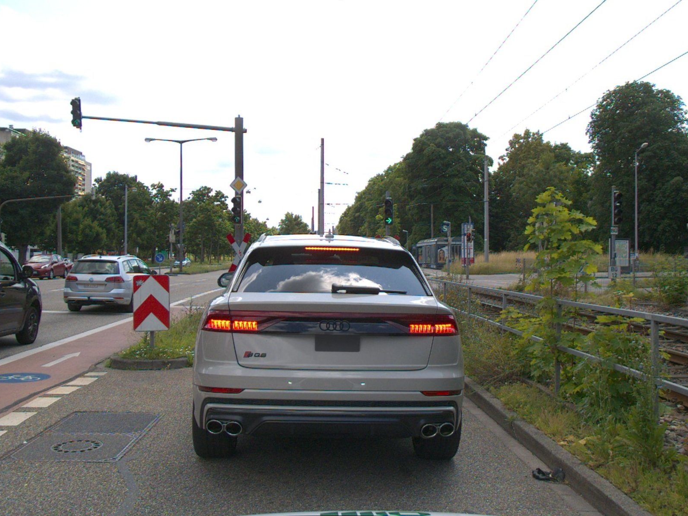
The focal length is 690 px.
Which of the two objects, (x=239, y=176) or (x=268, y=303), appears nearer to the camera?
(x=268, y=303)

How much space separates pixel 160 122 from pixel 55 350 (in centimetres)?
1249

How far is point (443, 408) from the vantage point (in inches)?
178

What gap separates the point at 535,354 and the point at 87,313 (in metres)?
13.6

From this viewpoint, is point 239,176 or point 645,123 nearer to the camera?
point 239,176

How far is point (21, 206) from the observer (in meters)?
57.6

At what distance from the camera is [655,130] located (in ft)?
225

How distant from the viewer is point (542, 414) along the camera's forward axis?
623 cm

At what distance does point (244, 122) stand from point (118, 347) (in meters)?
12.1

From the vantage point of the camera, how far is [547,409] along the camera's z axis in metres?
6.29

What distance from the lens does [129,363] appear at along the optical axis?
946 centimetres

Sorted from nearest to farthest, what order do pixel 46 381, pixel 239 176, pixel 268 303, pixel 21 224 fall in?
pixel 268 303 < pixel 46 381 < pixel 239 176 < pixel 21 224

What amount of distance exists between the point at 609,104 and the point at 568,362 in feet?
235

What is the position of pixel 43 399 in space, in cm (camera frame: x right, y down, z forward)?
(-310, 139, 715)

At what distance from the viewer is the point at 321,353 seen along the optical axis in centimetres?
455

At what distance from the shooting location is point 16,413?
6465mm

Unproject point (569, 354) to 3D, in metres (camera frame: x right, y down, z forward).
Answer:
(2.23, 0.90, 6.87)

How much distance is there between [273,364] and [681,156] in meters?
70.8

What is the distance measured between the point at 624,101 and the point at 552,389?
73010 mm

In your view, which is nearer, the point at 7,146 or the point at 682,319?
the point at 682,319

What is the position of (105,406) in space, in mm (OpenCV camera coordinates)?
(-2331, 1386, 6784)

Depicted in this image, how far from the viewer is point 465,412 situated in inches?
178

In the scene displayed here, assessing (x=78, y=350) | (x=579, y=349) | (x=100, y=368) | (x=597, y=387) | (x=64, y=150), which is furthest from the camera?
(x=64, y=150)
